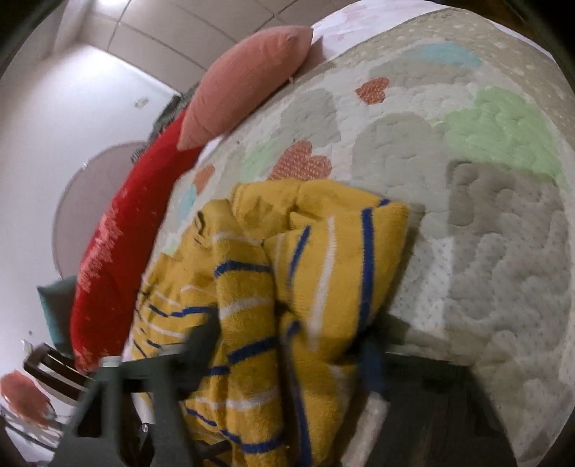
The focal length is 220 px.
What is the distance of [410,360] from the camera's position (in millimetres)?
61

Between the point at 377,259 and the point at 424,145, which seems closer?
the point at 377,259

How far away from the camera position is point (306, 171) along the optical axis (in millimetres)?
190

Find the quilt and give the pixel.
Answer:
[503,273]

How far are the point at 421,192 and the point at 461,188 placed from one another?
24 mm

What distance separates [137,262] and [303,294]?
662 millimetres

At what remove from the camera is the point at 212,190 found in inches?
14.68

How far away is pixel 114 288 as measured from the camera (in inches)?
21.02

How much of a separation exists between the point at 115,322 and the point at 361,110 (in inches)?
31.73

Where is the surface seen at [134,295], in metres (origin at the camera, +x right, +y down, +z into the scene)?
(-0.489, 0.156, 0.592)

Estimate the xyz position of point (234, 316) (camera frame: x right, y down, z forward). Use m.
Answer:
(-0.021, 0.029, 0.090)

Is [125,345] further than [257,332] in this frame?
Yes

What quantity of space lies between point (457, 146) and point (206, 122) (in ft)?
1.692

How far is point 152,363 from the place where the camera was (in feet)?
0.204

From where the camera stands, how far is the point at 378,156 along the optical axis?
13.6 centimetres

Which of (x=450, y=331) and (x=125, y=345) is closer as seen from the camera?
(x=450, y=331)

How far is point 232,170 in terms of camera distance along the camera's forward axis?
335 millimetres

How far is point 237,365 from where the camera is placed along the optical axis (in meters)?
0.083
